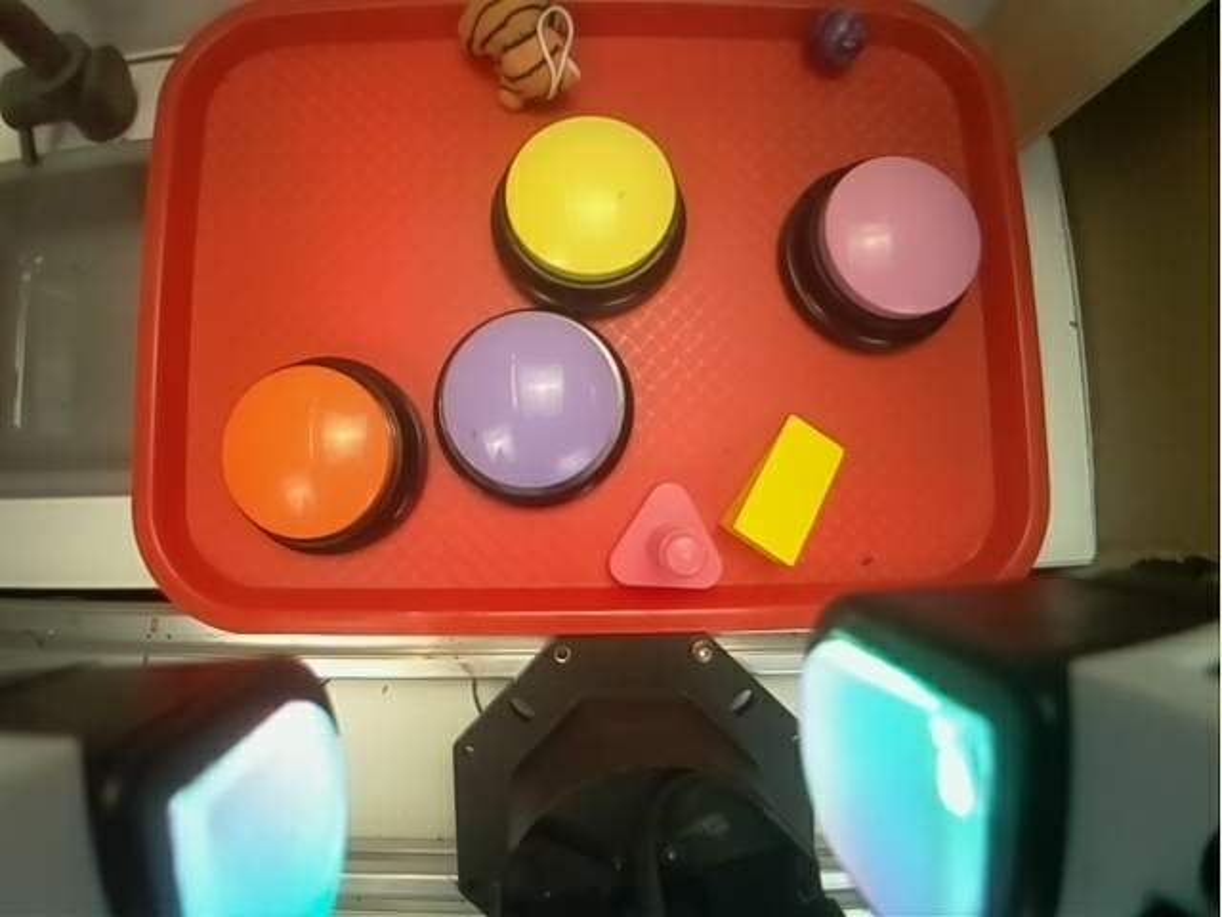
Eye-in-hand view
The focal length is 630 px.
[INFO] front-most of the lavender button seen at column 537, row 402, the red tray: the lavender button
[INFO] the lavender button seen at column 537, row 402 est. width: 7.5 centimetres
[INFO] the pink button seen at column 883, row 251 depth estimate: 25.5 centimetres
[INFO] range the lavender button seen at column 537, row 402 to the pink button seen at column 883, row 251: 15.6 centimetres
